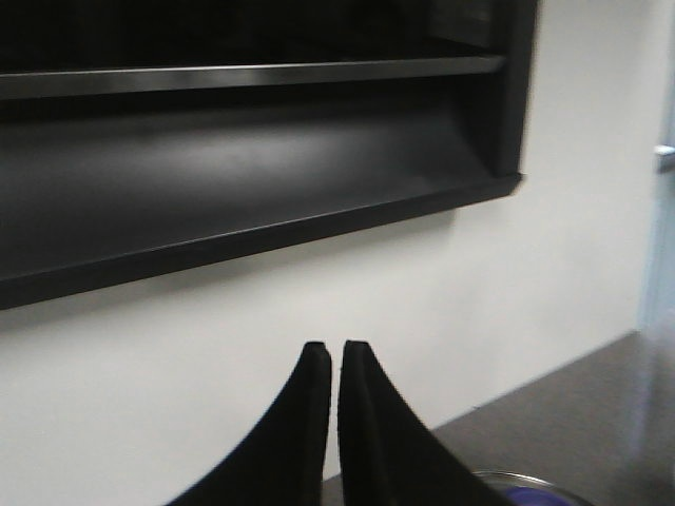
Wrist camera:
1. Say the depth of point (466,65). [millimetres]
417 mm.
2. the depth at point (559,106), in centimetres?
59.3 cm.
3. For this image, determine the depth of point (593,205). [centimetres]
68.4 cm.
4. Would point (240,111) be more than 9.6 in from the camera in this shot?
Yes.
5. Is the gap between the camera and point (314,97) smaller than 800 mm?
Yes.
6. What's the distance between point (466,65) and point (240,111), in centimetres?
18.3 cm.
